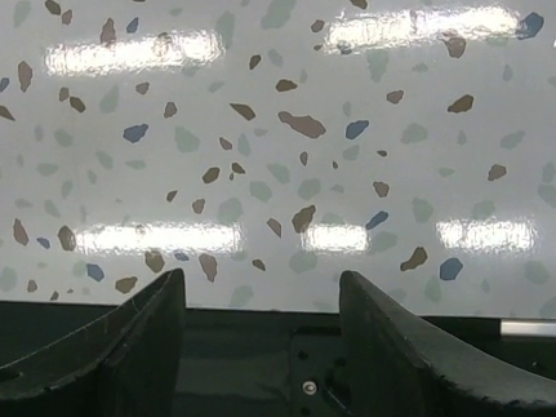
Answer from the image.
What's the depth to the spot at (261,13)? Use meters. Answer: Estimated at 0.316 meters.
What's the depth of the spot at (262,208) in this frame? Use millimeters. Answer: Roughly 335 millimeters from the viewpoint.
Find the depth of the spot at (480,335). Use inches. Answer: Depth: 12.5 inches.
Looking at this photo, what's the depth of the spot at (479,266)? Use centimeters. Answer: 31.1 centimeters.
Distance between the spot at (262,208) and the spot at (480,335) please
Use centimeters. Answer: It comes to 15.9 centimeters.
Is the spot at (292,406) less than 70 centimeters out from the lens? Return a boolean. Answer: true
